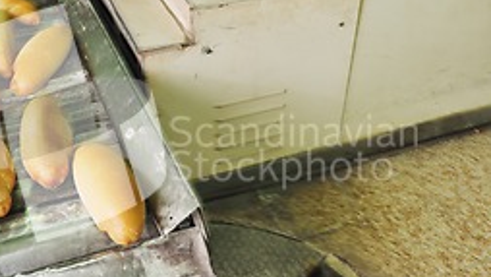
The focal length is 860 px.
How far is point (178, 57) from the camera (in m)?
1.86
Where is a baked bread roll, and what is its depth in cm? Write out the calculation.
Pixel: (109, 192)
Endpoints: (87, 142), (132, 243)
Size in the image = √((132 - 87)² + (243 - 142)²) = 111 px
Actual size ≈ 18.5 cm
Depth = focal length · actual size / size in the image = 860 · 18.5 / 111 = 143.3 cm
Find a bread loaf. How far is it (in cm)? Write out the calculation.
Pixel: (45, 142)
Endpoints: (41, 95), (51, 186)
Size in the image = √((51 - 41)² + (186 - 95)²) = 92 px
Actual size ≈ 16.5 cm
Depth = focal length · actual size / size in the image = 860 · 16.5 / 92 = 154.2 cm
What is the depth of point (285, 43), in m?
1.96
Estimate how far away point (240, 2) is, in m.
1.85
